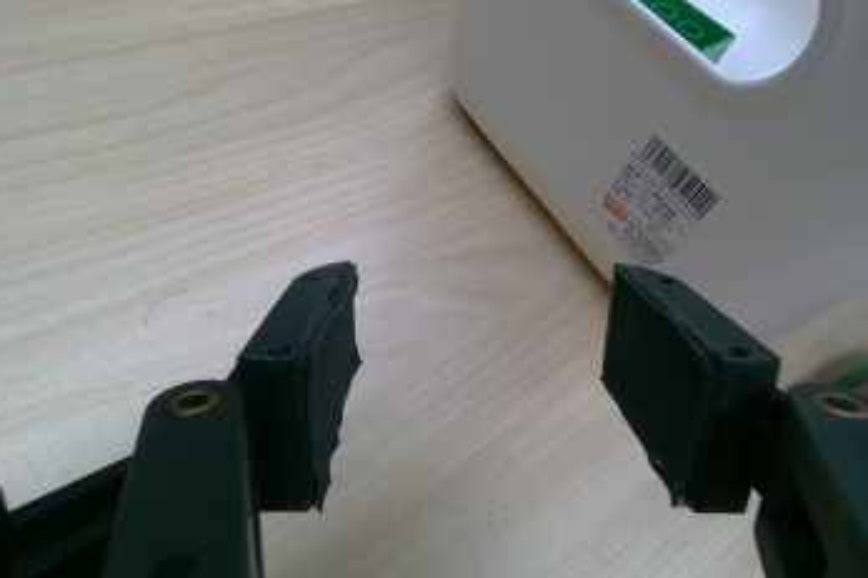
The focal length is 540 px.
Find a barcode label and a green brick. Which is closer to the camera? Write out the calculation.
Barcode label: at (681, 181), depth ≈ 14.0 cm
Green brick: at (689, 16), depth ≈ 25.4 cm
Compare the depths: 14.0 < 25.4
Answer: barcode label
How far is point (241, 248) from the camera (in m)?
0.174
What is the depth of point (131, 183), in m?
0.180
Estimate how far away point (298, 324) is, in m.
0.081
